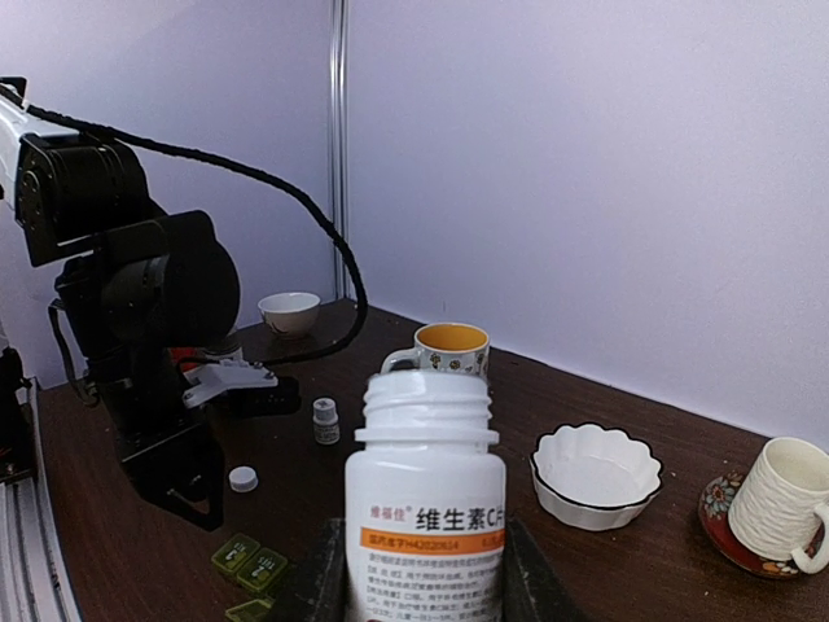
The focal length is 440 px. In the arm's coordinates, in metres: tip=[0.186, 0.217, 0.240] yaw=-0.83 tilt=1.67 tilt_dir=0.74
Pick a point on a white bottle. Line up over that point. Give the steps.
White bottle: at (424, 518)
Spot straight below the gripper: (427, 543)
Gap right in the picture: about -0.001 m
Gap up in the picture: about -0.013 m, after correcting for the viewing angle (in raw pixels, the point is above the landing spot)
Picture right, in the arm's axes = (cos(yaw), sin(yaw)) = (cos(-0.83), sin(-0.83)) = (0.675, -0.738)
Picture up, in the arm's axes = (-sin(yaw), cos(yaw)) = (0.738, 0.675)
Move = gap right * picture right + gap up * picture up = -0.001 * (0.675, -0.738) + (-0.013) * (0.738, 0.675) = (-0.010, -0.008) m
Target = tip + move = (0.186, 0.217) + (-0.010, -0.008) = (0.176, 0.209) m
Length of the move = sqrt((-0.010)^2 + (-0.008)^2) = 0.013 m
Already lined up (within 0.02 m)? 0.013 < 0.02, so yes
